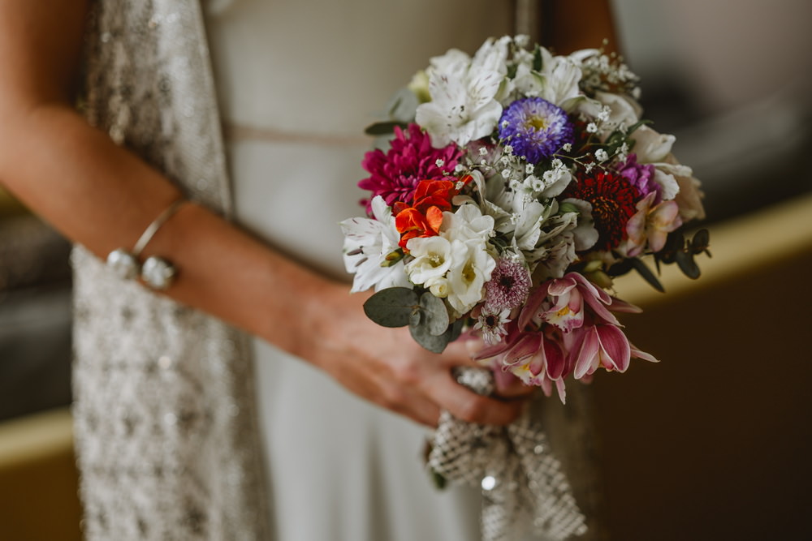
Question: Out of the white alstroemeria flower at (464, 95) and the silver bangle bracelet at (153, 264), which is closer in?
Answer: That's the white alstroemeria flower.

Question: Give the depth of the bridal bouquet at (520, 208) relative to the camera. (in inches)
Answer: 23.0 inches.

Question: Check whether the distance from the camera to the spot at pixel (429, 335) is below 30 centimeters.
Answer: No.

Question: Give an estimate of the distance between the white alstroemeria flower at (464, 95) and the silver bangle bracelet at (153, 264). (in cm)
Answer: About 24.3 centimeters.

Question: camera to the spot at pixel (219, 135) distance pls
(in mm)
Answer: Roughly 788 millimeters.

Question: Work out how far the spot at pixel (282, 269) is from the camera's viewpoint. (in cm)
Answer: Maybe 74.9 centimeters.

